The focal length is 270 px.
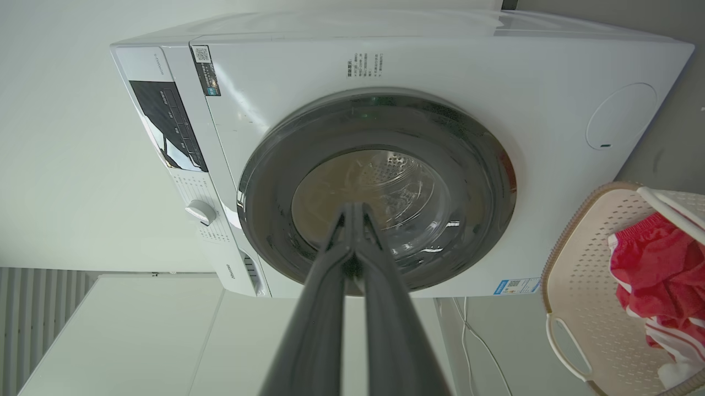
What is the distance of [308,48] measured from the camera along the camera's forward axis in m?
0.346

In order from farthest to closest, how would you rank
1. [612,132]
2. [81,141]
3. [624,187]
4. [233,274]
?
[81,141] > [233,274] > [612,132] > [624,187]

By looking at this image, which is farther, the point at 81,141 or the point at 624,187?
the point at 81,141

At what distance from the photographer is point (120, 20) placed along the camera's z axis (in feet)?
2.998

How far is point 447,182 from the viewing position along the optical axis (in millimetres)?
469

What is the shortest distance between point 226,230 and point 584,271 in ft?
2.310

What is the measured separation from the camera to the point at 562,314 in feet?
1.625

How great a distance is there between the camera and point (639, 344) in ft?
1.413

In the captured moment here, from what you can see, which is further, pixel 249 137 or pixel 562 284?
pixel 562 284

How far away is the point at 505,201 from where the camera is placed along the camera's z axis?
461mm

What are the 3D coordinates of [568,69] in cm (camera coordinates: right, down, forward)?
(30.5, -17.7, 36.7)

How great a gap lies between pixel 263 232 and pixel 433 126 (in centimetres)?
35.3

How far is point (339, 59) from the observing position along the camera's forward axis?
1.165ft

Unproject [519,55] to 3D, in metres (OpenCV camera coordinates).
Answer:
(0.226, -0.188, 0.355)

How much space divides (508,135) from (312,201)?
0.359 m

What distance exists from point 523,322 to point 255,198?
880 millimetres

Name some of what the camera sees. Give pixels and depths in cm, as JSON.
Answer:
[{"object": "door", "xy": [473, 181], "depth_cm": 44.5}]

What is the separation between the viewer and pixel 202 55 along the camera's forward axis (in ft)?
1.162
